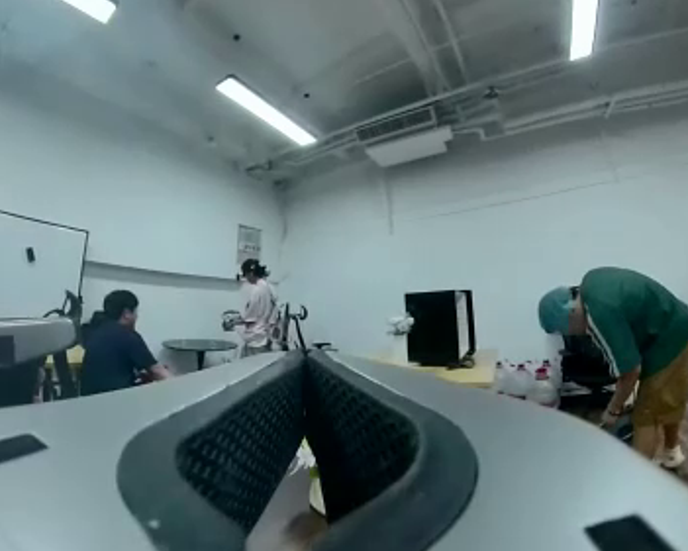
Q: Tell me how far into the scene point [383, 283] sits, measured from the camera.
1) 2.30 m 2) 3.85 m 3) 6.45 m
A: 2
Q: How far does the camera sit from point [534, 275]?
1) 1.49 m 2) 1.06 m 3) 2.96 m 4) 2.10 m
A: 3
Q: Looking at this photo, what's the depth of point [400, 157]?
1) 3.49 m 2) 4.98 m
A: 1
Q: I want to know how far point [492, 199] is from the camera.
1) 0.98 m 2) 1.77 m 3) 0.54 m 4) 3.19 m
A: 4
